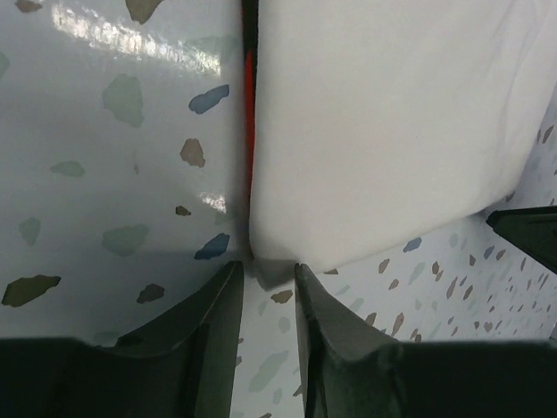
From where the picture was taken, the point at (2, 282) is about 104 mm away.
From where the picture was taken, the point at (398, 59) is about 148 mm away.
Looking at the point at (36, 78) and the point at (513, 284), the one further back is the point at (513, 284).
The 3D distance between the point at (53, 15) and the point at (36, 78) comes to 17 mm.
